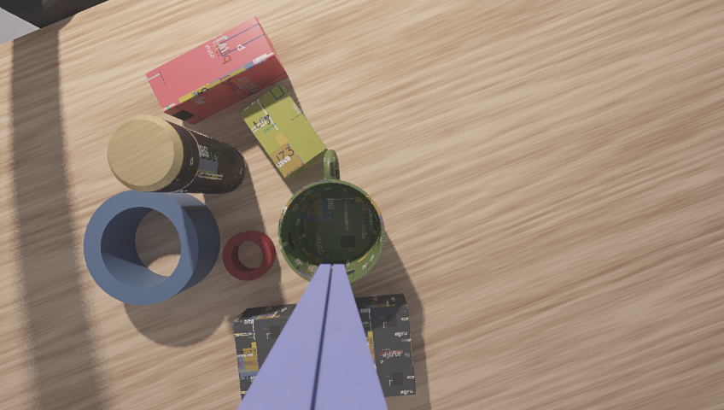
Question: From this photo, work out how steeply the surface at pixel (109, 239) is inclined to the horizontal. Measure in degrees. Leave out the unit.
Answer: 90

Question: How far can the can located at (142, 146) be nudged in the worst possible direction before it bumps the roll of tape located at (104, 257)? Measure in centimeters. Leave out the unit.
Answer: 1.6

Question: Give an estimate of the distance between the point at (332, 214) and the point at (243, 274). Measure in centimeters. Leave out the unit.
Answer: 10.8

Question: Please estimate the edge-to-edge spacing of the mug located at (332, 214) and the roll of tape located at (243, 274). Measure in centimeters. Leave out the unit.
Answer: 3.1

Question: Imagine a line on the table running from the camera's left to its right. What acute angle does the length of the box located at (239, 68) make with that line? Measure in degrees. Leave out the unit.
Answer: 27

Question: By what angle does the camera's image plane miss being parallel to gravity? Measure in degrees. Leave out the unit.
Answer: 88

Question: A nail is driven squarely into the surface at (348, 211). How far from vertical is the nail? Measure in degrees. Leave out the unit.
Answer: 0

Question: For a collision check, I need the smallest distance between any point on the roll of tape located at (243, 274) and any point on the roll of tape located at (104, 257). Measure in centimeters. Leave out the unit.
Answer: 1.1

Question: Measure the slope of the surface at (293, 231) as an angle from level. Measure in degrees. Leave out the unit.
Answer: 86

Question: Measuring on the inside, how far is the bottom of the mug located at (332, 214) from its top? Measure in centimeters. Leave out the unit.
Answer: 7.8

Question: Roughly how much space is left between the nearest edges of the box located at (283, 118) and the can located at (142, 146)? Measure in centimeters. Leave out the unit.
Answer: 2.5

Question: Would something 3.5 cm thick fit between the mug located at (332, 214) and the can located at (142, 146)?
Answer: yes

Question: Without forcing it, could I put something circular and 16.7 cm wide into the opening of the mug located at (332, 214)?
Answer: no

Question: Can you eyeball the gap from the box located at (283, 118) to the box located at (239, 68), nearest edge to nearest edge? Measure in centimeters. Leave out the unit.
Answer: 1.1

